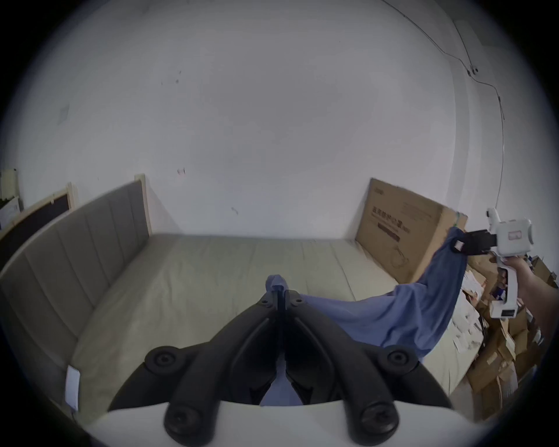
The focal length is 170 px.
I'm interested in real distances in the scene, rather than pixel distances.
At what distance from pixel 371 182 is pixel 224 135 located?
1.03 metres

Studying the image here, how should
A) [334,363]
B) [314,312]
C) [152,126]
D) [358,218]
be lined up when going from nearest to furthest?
[334,363] → [314,312] → [152,126] → [358,218]

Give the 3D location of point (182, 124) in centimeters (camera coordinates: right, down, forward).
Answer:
(-53.2, -54.8, 70.3)

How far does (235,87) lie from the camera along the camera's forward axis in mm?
677

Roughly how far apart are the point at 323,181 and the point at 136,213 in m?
1.14

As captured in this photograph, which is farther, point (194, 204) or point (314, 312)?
point (194, 204)

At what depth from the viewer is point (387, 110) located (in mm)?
849

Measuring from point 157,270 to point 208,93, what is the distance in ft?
3.10

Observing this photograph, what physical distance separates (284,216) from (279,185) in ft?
0.66

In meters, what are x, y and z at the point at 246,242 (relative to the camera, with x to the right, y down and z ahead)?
(-0.200, 0.110, 0.971)

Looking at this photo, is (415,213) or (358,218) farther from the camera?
(358,218)

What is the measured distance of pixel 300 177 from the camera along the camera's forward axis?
37.97 inches

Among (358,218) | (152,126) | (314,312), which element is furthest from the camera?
(358,218)

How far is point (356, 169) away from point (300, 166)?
1.328ft

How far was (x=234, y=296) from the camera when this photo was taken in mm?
582

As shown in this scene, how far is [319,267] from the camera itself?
2.727 feet

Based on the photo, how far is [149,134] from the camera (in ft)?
2.19

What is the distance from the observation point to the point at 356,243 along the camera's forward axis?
115.8 cm

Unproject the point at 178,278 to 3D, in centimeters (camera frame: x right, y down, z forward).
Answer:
(-43.5, 23.5, 60.1)

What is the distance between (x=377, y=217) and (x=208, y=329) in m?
1.14

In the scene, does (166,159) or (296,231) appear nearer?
(166,159)

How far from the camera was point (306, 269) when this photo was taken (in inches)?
31.70

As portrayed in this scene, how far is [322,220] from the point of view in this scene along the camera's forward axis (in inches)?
44.00
